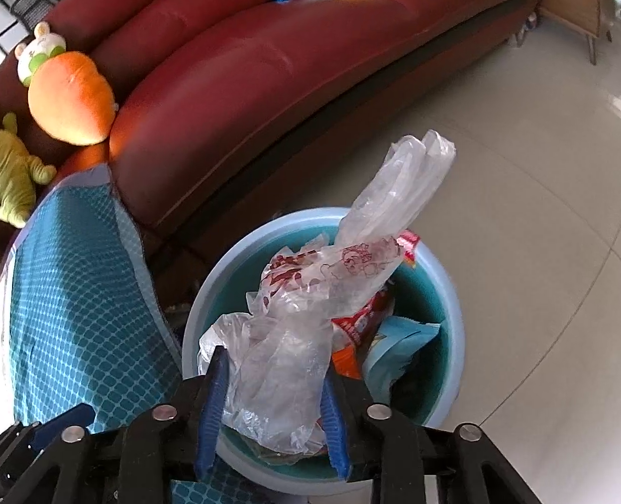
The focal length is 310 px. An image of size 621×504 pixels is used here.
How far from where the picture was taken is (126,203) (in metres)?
0.469

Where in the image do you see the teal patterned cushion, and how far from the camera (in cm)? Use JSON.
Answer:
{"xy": [74, 305], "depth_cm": 25.2}

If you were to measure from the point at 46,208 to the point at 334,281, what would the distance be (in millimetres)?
583

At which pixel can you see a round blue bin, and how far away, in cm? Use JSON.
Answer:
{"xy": [450, 305], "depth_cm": 19.9}

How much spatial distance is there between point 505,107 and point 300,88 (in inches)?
28.54

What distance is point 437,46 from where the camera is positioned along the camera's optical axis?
1.991 feet

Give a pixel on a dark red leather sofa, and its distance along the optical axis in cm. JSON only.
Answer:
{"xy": [275, 80], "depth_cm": 47.6}

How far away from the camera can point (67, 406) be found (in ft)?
0.629

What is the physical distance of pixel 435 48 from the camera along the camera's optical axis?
0.609 metres

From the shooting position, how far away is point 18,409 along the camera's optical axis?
0.216 meters

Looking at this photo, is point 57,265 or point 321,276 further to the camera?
point 57,265

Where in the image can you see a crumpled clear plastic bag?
[290, 356]

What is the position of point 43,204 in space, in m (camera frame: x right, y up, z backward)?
(-0.506, 0.107, -0.426)

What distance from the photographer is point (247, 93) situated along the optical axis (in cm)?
47.5

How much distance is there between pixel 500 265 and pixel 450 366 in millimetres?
530

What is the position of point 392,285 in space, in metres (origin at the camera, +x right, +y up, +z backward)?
(0.080, -0.032, -0.293)

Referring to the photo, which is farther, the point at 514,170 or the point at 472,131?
the point at 472,131

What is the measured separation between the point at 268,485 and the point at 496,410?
516mm

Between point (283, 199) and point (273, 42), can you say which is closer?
point (273, 42)

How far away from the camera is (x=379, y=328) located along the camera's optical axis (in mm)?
263

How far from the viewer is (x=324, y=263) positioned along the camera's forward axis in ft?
0.398
